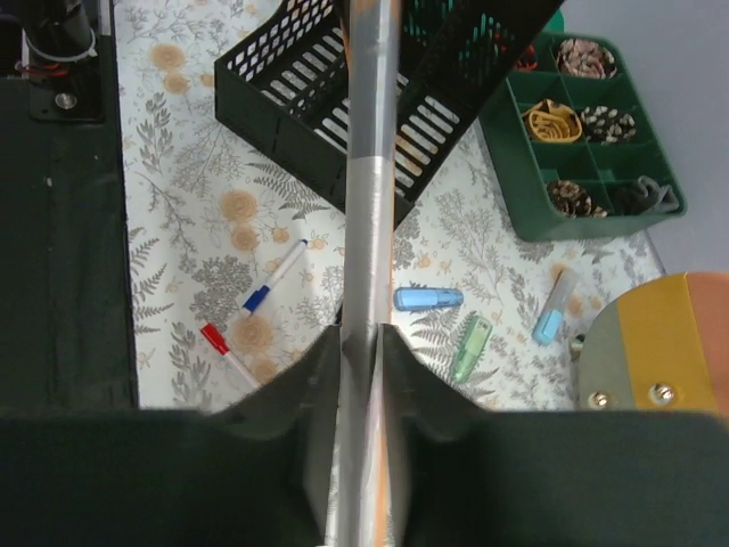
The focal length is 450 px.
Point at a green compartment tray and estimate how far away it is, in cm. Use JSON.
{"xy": [527, 164], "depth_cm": 55.5}
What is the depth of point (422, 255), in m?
0.549
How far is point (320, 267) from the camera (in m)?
0.504
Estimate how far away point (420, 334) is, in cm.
51.2
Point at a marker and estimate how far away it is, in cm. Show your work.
Pixel: (259, 295)
Edge pixels: (242, 315), (305, 239)
Span in the image = sqrt((305 - 242)**2 + (315 - 239)**2) = 99 px
Real span ~ 10.8 cm
Depth = focal length * real span / span in the image = 450 * 10.8 / 99 = 49.1 cm
